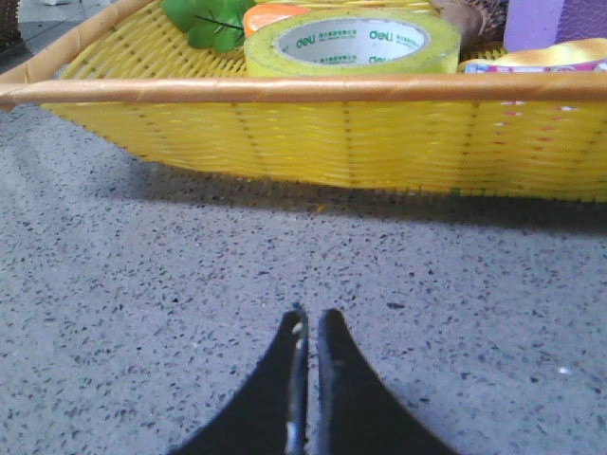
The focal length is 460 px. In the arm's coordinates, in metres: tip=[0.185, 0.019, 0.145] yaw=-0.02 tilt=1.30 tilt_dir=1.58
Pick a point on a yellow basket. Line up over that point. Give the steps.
Yellow basket: at (313, 133)
Where the gripper would land: (323, 427)
Gap right in the image ≈ 0.005 m, ignoring height (the point only appears left of the landing spot because of the viewpoint)
Gap up in the image ≈ 0.103 m
Image right, in the arm's axes = (cos(yaw), sin(yaw)) = (cos(-0.02), sin(-0.02)) = (1.000, -0.020)
Image up, in the arm's axes = (-sin(yaw), cos(yaw)) = (0.020, 1.000)
Move = gap right · image right + gap up · image up = 0.005 · (1.000, -0.020) + 0.103 · (0.020, 1.000) = (0.007, 0.103) m
New position = tip + move = (0.185, 0.019) + (0.007, 0.103) = (0.192, 0.122) m
Distance to move = √(0.007² + 0.103²) = 0.103 m
Already lined up (within 0.02 m)? 0.103 ≥ 0.02, so no
